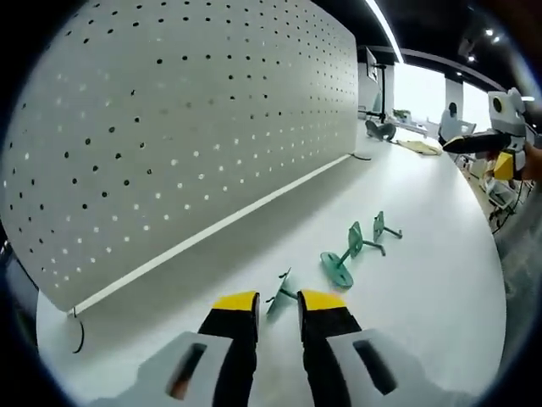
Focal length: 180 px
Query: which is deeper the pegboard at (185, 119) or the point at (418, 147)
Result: the point at (418, 147)
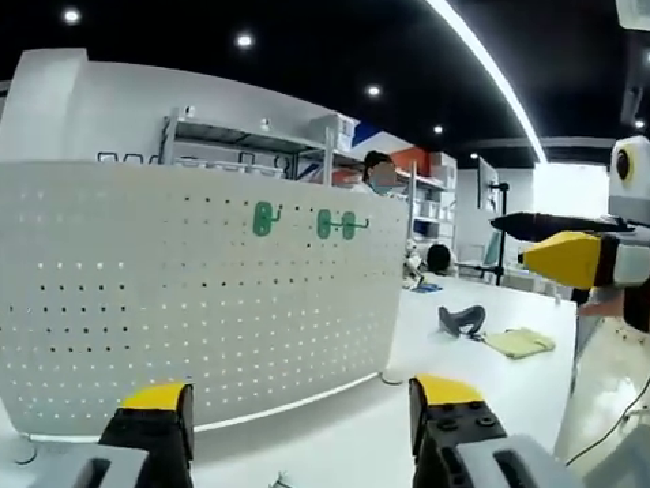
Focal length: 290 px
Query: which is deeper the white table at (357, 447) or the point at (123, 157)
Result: the point at (123, 157)
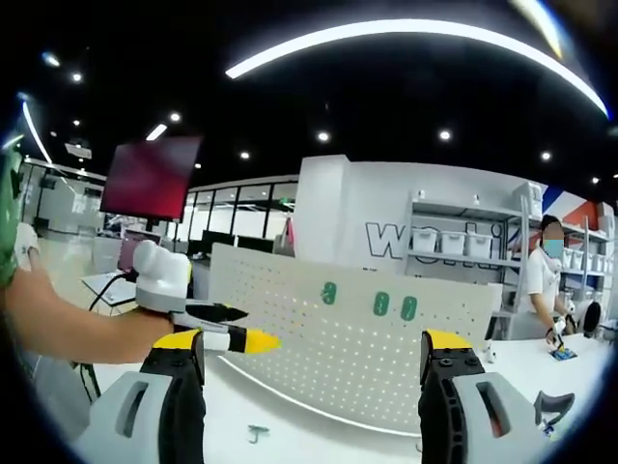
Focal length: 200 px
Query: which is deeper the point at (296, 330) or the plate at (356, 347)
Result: the point at (296, 330)
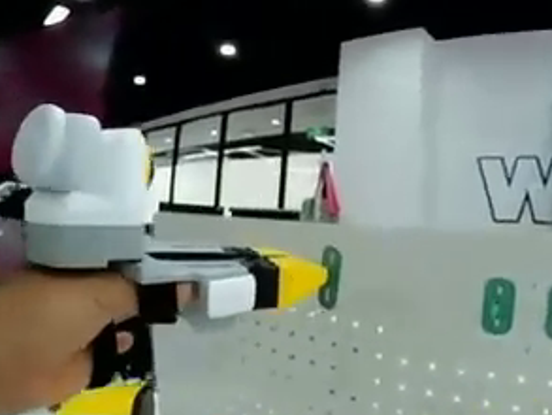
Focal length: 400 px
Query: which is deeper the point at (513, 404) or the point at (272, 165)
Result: the point at (272, 165)
